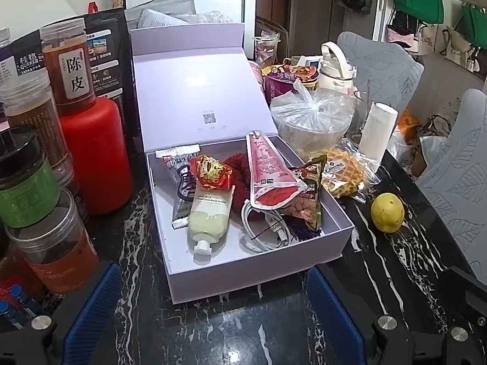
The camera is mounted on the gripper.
To reach the red bottle @ (94, 133), which way would the cream tube @ (206, 226) need to slide across the image, right or left?
Answer:
left
Toward the lilac box @ (198, 92): must the red bottle @ (94, 133) shift left or right in the frame?
Answer:
right
Would carrying the lilac box @ (198, 92) to the red bottle @ (94, 133) move it farther from the camera or closer to the camera?
Answer:
closer
